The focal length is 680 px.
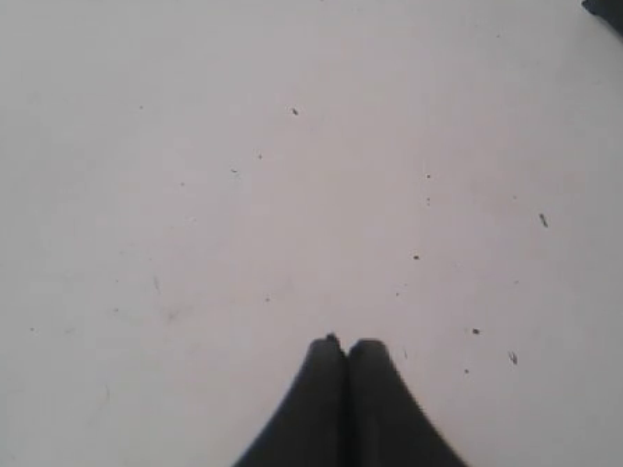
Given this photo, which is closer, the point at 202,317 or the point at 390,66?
the point at 202,317

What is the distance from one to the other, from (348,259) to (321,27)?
0.20m

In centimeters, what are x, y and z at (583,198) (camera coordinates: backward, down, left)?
(-34.3, -1.8, -13.8)

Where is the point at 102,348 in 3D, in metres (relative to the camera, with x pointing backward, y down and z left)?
(-0.267, 0.043, 0.079)

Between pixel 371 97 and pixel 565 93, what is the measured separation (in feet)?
0.39

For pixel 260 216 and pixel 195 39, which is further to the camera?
pixel 195 39

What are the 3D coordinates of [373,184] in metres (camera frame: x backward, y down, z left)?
(-0.344, -0.025, -0.031)

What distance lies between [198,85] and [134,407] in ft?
0.68

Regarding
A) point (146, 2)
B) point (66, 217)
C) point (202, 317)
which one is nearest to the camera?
point (202, 317)

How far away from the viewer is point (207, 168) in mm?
346

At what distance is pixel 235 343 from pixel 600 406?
141 mm

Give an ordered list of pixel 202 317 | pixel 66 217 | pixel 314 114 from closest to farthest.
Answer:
pixel 202 317 → pixel 66 217 → pixel 314 114

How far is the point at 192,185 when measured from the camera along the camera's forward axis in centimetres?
33.6

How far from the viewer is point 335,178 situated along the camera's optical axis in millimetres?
345

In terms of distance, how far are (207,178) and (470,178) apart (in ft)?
0.44

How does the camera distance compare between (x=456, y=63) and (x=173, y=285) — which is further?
(x=456, y=63)

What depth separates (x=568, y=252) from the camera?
31.7 cm

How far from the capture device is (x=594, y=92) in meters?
0.41

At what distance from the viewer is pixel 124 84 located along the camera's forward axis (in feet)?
1.29

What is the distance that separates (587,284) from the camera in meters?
0.30

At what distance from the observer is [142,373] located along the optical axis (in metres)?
0.26

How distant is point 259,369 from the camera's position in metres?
0.26

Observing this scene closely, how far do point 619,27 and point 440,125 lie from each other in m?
0.17
